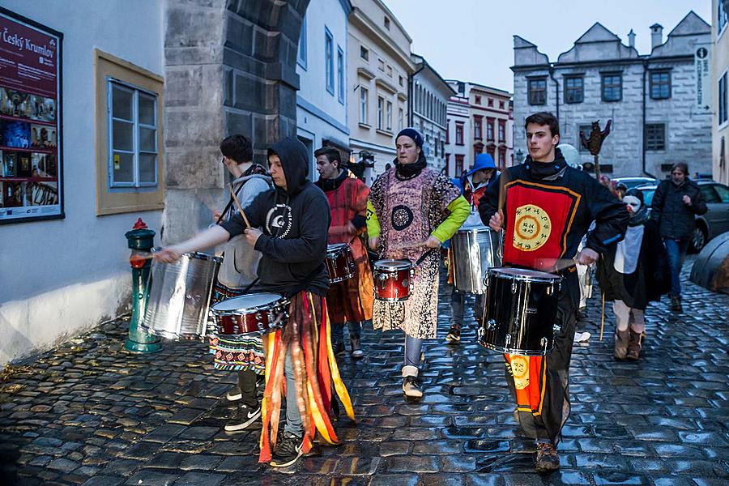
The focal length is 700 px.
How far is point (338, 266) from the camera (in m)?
5.215
